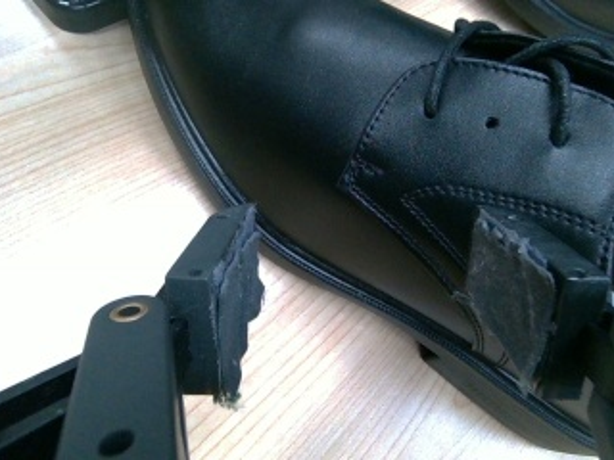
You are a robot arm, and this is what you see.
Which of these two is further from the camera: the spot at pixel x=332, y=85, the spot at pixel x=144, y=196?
Seen from the camera, of the spot at pixel x=332, y=85 and the spot at pixel x=144, y=196 the further one is the spot at pixel x=144, y=196.
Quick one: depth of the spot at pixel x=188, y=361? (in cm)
The spot at pixel x=188, y=361 lies at roughly 7.7 cm from the camera.
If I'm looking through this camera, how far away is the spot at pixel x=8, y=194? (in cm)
The spot at pixel x=8, y=194 has a depth from the camera of 15.4 cm.
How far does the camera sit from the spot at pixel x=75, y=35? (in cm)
The range from the camera to the spot at pixel x=75, y=35 is 18.2 cm.
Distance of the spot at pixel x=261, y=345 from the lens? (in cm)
In camera coordinates, the spot at pixel x=261, y=345 has a depth of 16.0 cm.
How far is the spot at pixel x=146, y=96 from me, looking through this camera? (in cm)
Along the camera's viewing axis, the spot at pixel x=146, y=96 is 18.2 cm out.
